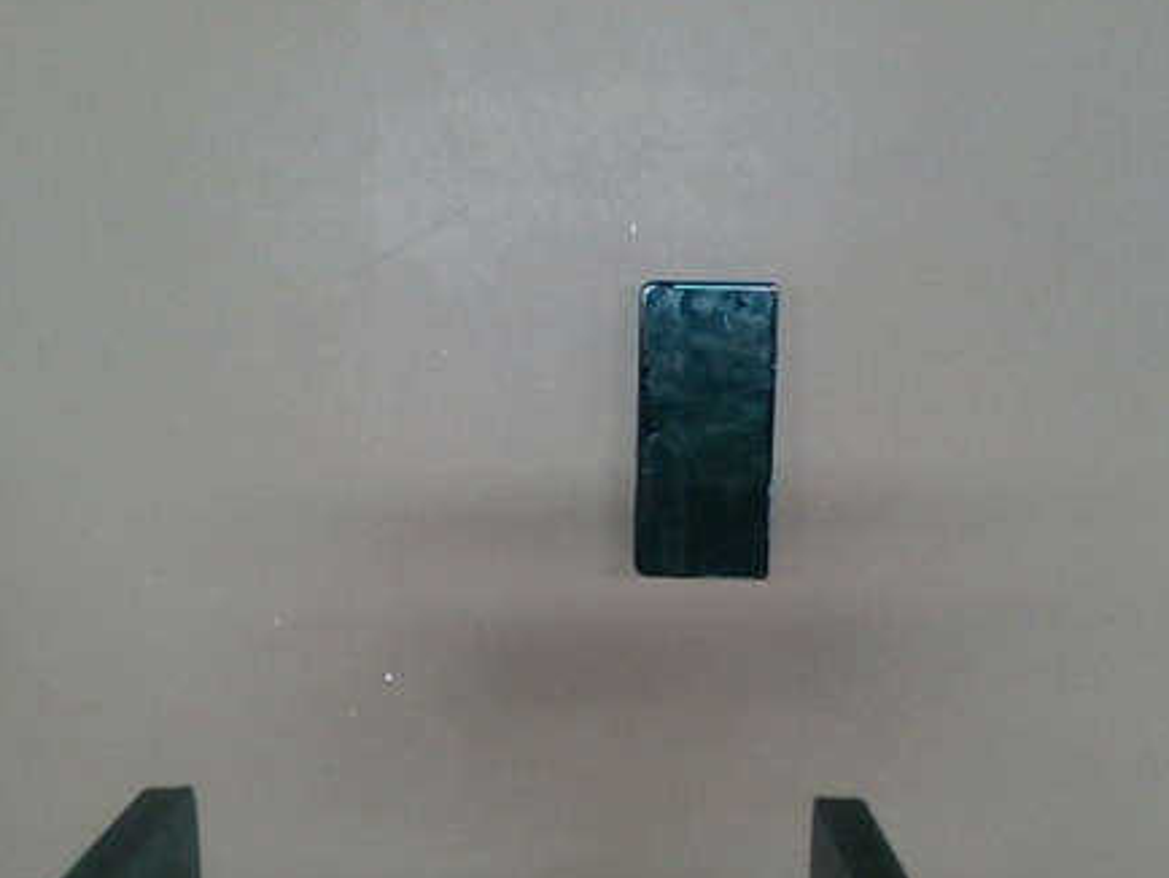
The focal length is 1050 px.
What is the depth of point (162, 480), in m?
0.567
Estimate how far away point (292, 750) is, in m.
0.586
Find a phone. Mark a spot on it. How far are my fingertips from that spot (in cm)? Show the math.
Where the fingertips would meet: at (514, 820), depth ≈ 16.4 cm
Phone: at (712, 335), depth ≈ 54.5 cm
Forward = object depth − fingertip depth = 54.5 − 16.4 = 38.1 cm
Right of the fingertips ≈ 7.8 cm
Down from the fingertips ≈ -11.5 cm
Distance = √(forward² + right² + down²) = √(38.1² + 7.8² + (-11.5)²) = 40.6 cm
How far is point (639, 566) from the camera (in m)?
0.564
